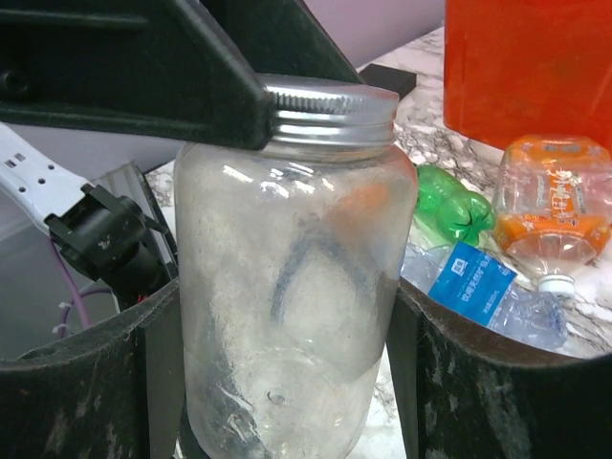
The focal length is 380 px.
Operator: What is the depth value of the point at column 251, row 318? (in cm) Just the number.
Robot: 10.1
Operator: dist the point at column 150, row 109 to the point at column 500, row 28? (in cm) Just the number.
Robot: 46.9
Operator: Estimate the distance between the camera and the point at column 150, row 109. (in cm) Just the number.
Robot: 8.5
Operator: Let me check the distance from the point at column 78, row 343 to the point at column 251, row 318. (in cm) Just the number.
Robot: 4.0
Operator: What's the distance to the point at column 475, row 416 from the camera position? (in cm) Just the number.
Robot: 6.6
